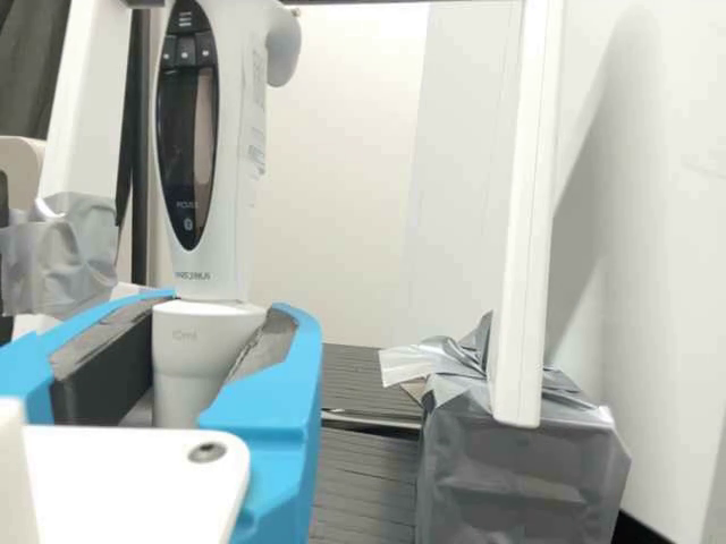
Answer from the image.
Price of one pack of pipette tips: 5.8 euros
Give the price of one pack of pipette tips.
One pack of pipette tips costs 5.8 euros.
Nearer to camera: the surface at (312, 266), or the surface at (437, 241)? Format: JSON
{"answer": "surface at (437, 241)"}
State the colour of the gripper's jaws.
The gripper's jaws are bright blue with dark grey inner pads.
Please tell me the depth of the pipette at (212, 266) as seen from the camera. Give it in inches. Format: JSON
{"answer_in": 4.8}
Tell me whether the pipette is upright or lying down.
The pipette is upright, held between the jaws.
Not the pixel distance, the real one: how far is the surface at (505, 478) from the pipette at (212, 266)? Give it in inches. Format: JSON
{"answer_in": 7.6}
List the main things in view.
Electronic pipette, blue gripper jaws, tape-wrapped block, white panels
